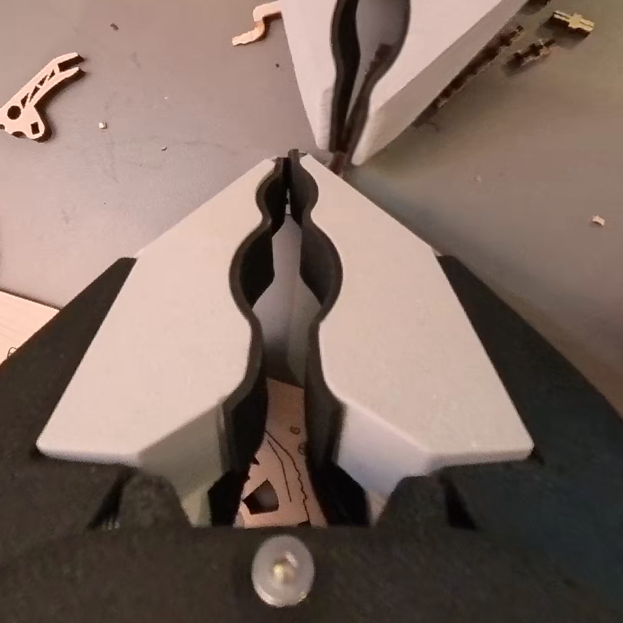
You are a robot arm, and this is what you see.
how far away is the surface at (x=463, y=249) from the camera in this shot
Estimated at 0.145 m.

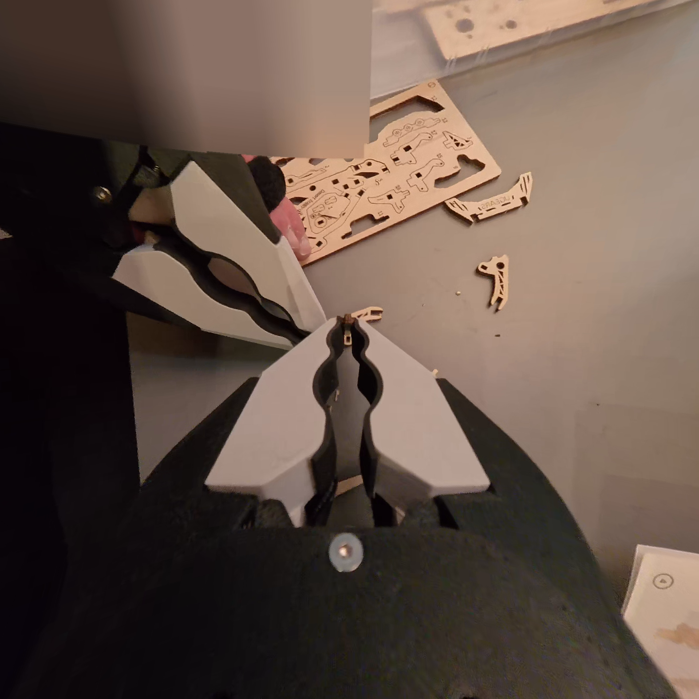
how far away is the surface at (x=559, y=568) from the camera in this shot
Estimated at 0.051 m.

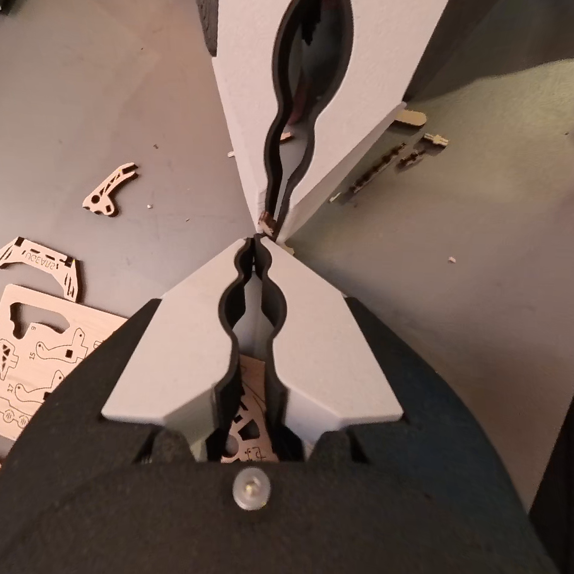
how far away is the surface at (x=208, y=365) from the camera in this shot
Estimated at 0.073 m.

